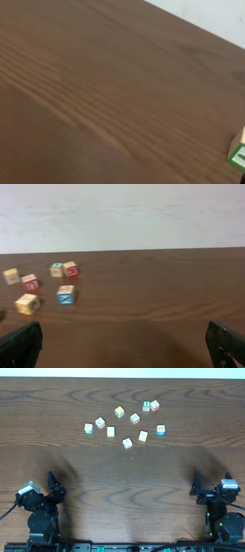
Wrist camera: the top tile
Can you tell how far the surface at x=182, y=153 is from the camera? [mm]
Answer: approx. 364 millimeters
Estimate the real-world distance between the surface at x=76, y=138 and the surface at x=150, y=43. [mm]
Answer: approx. 230 millimeters
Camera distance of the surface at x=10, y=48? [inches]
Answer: approx. 16 inches
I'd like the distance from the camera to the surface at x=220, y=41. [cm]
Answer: approx. 60 centimeters
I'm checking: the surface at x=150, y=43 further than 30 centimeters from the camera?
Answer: yes
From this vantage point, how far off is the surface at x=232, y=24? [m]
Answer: approx. 0.59 meters
